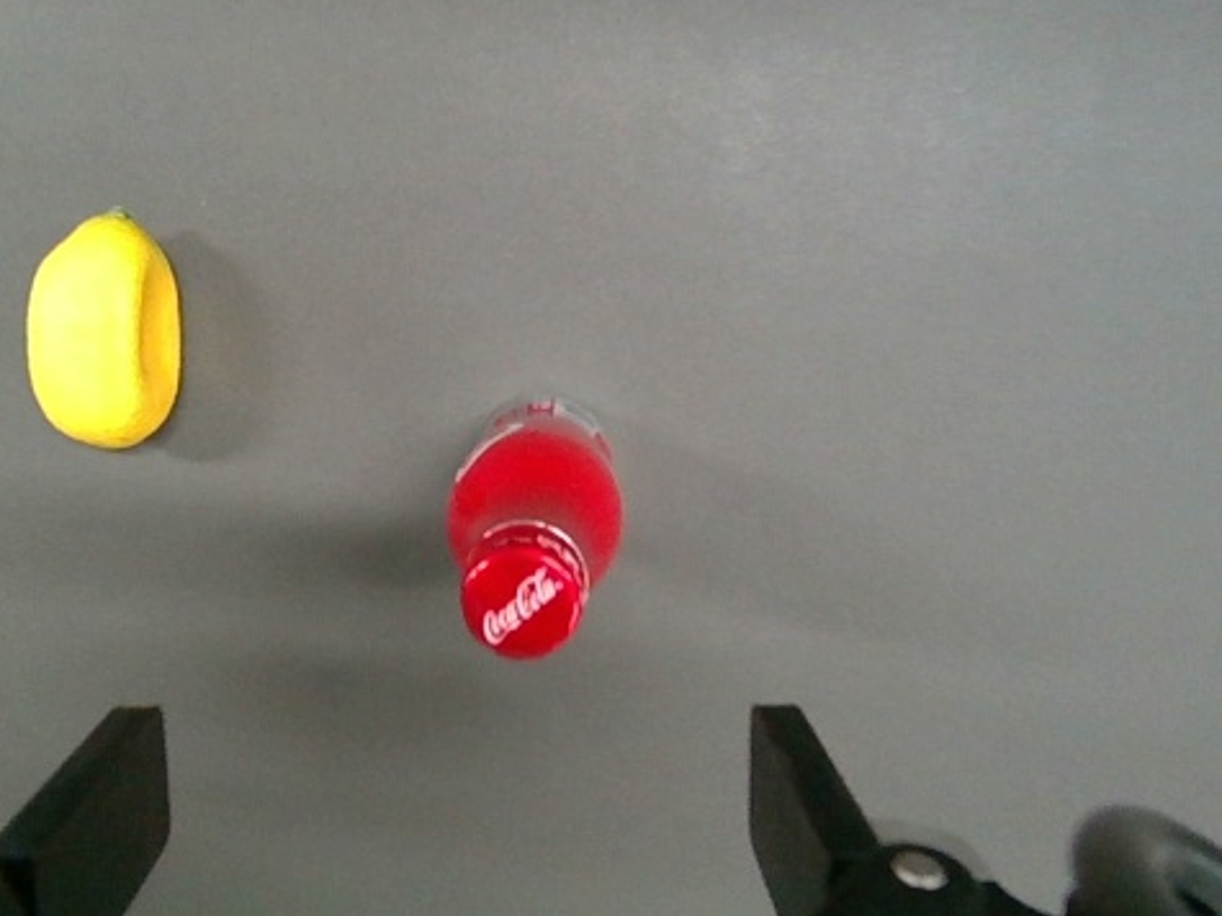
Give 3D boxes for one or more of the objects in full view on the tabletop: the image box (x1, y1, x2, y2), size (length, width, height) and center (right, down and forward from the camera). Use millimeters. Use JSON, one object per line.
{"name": "yellow fruit", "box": [26, 208, 180, 448], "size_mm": [82, 44, 50], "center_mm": [-181, -47, 348]}

